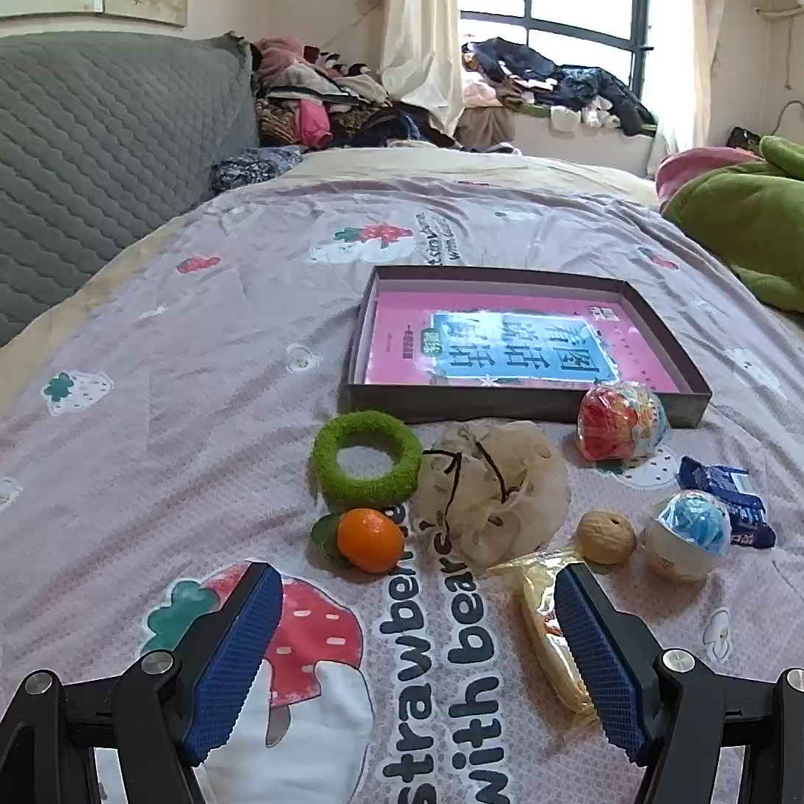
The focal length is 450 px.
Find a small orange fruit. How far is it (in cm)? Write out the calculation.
Location: (370, 541)
Edge pixels: (337, 524), (400, 555)
Span in pixels = √((400 - 337)² + (555 - 524)²) = 70 px
Physical span ≈ 3.7 cm
Depth = focal length × physical span / span in pixels = 450 × 3.7 / 70 = 23.8 cm
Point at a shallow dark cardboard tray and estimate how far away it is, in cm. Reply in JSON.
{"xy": [411, 402], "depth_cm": 32.6}
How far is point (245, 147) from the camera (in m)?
1.258
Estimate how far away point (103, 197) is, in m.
0.628
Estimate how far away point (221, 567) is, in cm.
23.1
